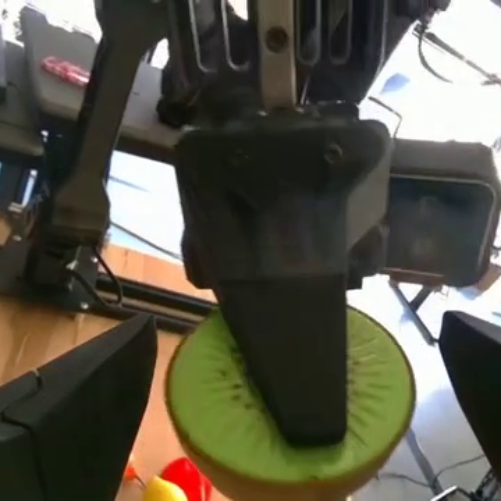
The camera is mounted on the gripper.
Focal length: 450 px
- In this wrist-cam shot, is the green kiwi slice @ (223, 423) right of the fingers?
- no
